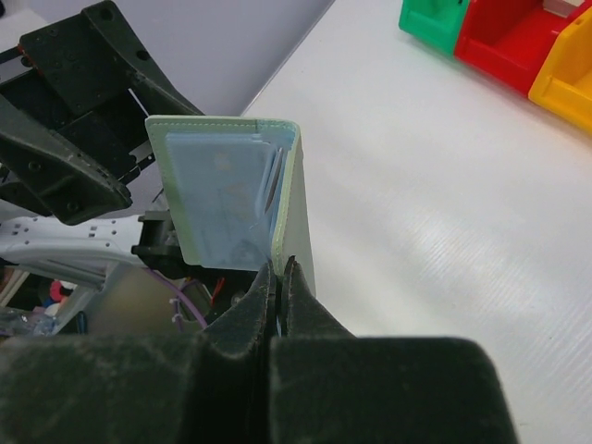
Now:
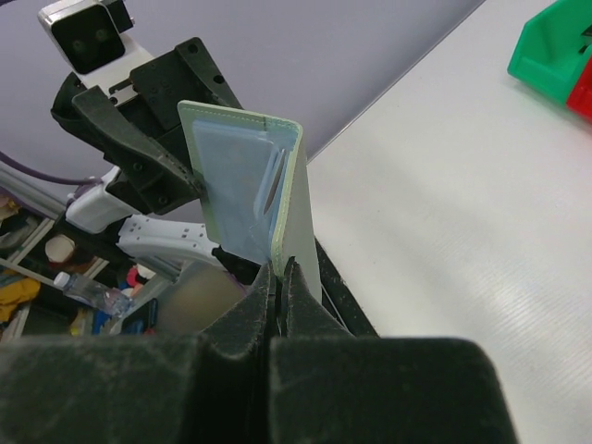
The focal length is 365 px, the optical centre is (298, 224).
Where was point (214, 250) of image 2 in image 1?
[133, 248]
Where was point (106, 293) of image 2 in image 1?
[23, 317]
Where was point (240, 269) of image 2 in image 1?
[163, 265]
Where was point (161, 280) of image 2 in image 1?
[85, 290]
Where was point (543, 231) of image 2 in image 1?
[448, 179]
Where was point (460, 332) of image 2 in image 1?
[389, 286]
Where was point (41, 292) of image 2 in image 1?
out of view
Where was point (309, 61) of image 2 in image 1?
[202, 33]
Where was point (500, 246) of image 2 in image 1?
[414, 199]
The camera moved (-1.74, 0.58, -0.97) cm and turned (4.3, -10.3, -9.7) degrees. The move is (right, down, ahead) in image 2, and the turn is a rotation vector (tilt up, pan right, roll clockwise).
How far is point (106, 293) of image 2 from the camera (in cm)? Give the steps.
In image 1: (23, 317)
Lens distortion: small
Corrected for the turn = (23, 317) rotated by (-4.3, 10.3, 9.7) degrees = (99, 296)
Shift in x = 99 - 106 = -7 px, too small to triangulate
Estimated depth ≈ 89.4 cm
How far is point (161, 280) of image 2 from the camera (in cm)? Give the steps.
In image 1: (85, 290)
Lens distortion: small
Corrected for the turn = (85, 290) rotated by (-4.3, 10.3, 9.7) degrees = (154, 283)
Shift in x = 154 - 161 = -7 px, too small to triangulate
Estimated depth ≈ 88.3 cm
